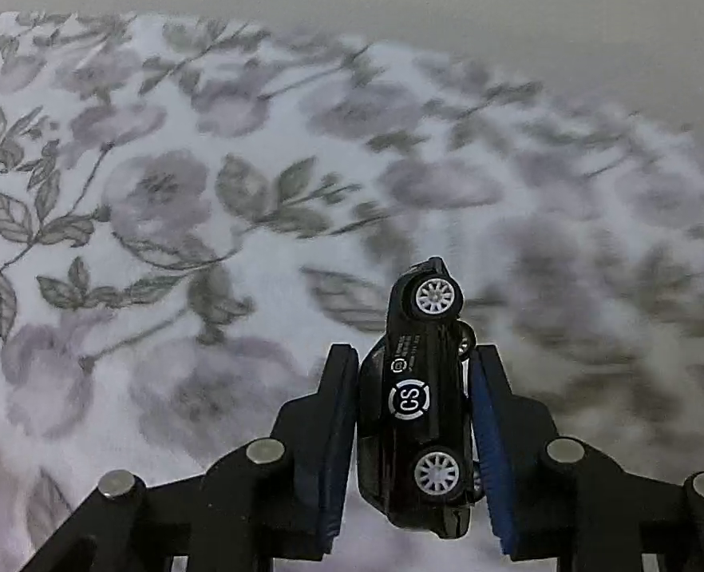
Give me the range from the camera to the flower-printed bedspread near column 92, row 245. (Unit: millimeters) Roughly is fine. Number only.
230
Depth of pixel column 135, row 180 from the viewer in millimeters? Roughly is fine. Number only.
255
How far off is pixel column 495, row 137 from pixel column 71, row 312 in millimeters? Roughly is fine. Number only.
266
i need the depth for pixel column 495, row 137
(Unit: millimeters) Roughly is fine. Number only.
294
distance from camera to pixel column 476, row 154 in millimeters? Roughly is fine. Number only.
284
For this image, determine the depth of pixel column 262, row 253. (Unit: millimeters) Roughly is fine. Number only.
236
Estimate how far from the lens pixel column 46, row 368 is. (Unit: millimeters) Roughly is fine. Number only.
193
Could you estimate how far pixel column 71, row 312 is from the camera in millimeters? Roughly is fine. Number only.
209
